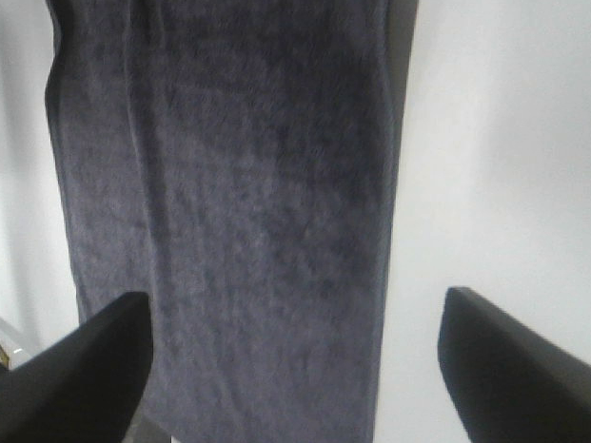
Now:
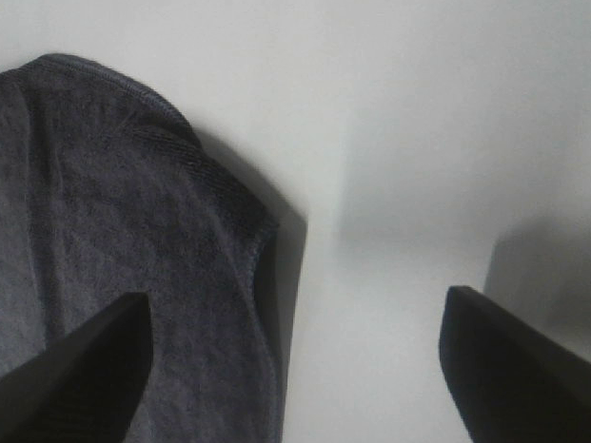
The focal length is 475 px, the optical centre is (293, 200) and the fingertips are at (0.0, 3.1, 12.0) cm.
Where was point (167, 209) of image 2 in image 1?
[280, 13]
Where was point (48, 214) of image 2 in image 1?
[148, 75]
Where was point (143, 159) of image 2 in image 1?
out of view
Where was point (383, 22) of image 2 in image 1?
out of view
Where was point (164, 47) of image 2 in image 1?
out of view
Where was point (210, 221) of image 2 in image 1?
[329, 1]
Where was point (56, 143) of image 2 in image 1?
out of view
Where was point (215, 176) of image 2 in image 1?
out of view
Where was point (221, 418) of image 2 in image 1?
[337, 195]
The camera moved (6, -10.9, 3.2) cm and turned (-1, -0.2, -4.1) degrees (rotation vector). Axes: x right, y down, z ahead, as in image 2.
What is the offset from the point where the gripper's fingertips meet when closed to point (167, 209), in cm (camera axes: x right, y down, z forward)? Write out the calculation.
Match in image 1: (280, 13)
Lens distortion: small
Corrected for the turn = (280, 13) rotated by (1, 0.2, 4.1) degrees = (295, 3)
Disparity in y = 3 - 209 = -206 px
Pixels from centre = 3 - 200 = -197 px
Depth = (focal length * move down - pixels from centre * move ahead) / disparity = (475 * (-10.9) - (-197) * 3.2) / (-206) = (-5177.5 - (-630.4)) / (-206) = -4547.1 / (-206) = 22.1 cm
Right of the camera = (x - centre x) * depth / focal length = (167 - 293) * 22.1 / 475 = -5.9 cm
Down from the camera = (y - centre y) * depth / focal length = (209 - 200) * 22.1 / 475 = 0.4 cm
Offset = (right, down, depth) - fingertips = (-5.9, 0.4, 22.1) - (0.0, 3.1, 12.0) = (-5.9, -2.7, 10.1) cm
Is that point where the fingertips would close? no
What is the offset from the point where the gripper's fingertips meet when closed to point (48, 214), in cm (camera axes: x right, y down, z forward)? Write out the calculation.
Match in image 1: (148, 75)
Lens distortion: small
Corrected for the turn = (148, 75) rotated by (1, 0.2, 4.1) degrees = (159, 56)
Disparity in y = 56 - 214 = -158 px
Pixels from centre = 56 - 200 = -144 px
Depth = (focal length * move down - pixels from centre * move ahead) / disparity = (475 * (-10.9) - (-144) * 3.2) / (-158) = (-5177.5 - (-460.8)) / (-158) = -4716.7 / (-158) = 29.9 cm
Right of the camera = (x - centre x) * depth / focal length = (48 - 293) * 29.9 / 475 = -15.4 cm
Down from the camera = (y - centre y) * depth / focal length = (214 - 200) * 29.9 / 475 = 0.9 cm
Offset = (right, down, depth) - fingertips = (-15.4, 0.9, 29.9) - (0.0, 3.1, 12.0) = (-15.4, -2.2, 17.9) cm
Is that point where the fingertips would close? no
